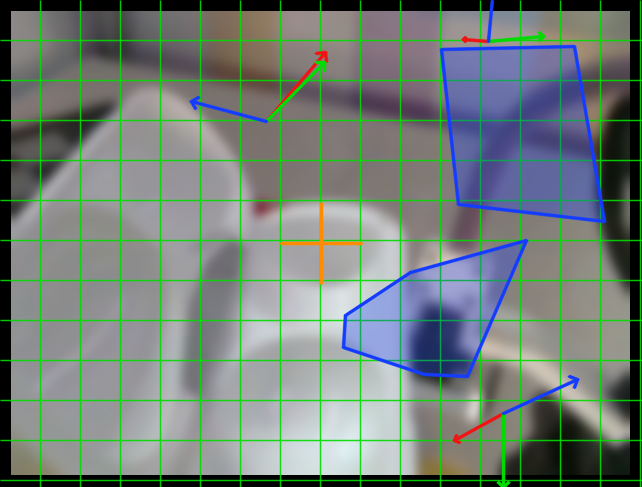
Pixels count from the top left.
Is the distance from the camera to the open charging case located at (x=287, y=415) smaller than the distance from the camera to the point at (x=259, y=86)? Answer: yes
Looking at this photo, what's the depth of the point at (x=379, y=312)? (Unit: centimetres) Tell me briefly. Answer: About 8.1 cm.
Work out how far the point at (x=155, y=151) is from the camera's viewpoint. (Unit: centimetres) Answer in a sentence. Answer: I'd say 8.7 cm.
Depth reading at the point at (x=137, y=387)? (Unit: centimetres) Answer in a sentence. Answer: It's about 6.4 cm away.
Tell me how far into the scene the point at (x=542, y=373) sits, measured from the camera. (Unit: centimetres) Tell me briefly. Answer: Somewhere near 22.1 cm.
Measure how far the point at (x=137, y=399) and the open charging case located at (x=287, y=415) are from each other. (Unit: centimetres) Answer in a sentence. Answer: My estimate is 1.4 cm.
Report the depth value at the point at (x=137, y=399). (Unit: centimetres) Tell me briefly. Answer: Close to 6.3 cm.
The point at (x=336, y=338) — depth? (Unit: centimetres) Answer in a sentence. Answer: I'd estimate 7.5 cm.
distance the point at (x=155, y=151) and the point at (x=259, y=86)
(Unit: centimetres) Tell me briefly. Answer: ~78.6 cm
